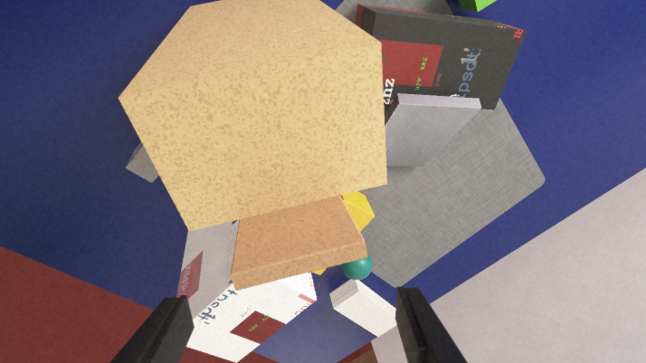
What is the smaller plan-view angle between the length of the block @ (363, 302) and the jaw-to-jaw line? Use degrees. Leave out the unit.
52
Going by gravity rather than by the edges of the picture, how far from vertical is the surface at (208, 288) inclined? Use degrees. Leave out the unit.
0
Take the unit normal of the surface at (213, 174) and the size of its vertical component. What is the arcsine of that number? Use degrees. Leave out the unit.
90
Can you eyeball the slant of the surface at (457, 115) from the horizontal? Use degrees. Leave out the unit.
33
